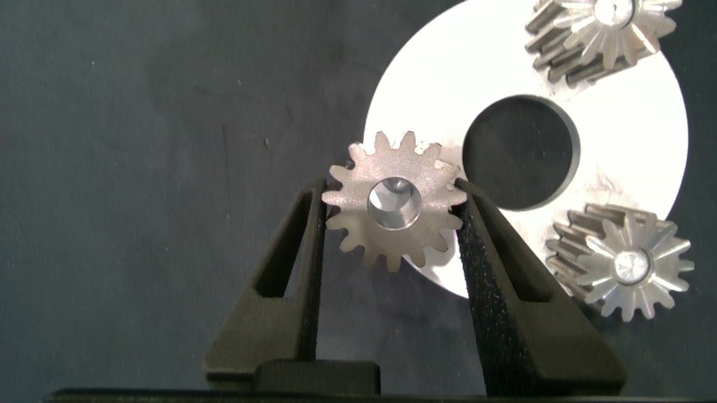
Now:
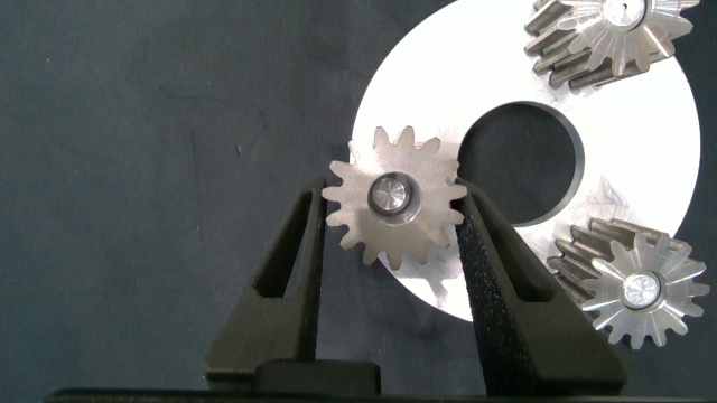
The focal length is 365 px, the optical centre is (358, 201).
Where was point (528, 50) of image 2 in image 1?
[528, 48]
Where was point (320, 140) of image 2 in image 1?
[341, 133]
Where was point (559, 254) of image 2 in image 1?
[557, 237]
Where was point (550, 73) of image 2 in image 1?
[549, 69]
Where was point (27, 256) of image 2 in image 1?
[73, 242]
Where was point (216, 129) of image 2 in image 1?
[245, 124]
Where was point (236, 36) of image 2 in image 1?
[263, 39]
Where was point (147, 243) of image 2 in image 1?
[181, 229]
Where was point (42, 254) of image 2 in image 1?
[86, 240]
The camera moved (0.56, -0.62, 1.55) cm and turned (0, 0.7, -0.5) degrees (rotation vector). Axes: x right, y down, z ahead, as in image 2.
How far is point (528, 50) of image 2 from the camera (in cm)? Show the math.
In image 1: (528, 48)
Lens distortion: small
With the camera's turn undone = (528, 48) rotated by (0, -0.7, 0.5) degrees = (524, 50)
Parallax in x = 524 - 528 = -4 px, too small to triangulate
Depth ~ 14.5 cm
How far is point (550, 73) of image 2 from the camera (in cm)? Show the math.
In image 1: (549, 69)
Lens distortion: small
With the camera's turn undone = (549, 69) rotated by (0, -0.7, 0.5) degrees = (544, 71)
Parallax in x = 544 - 550 = -6 px, too small to triangulate
Depth ~ 14.7 cm
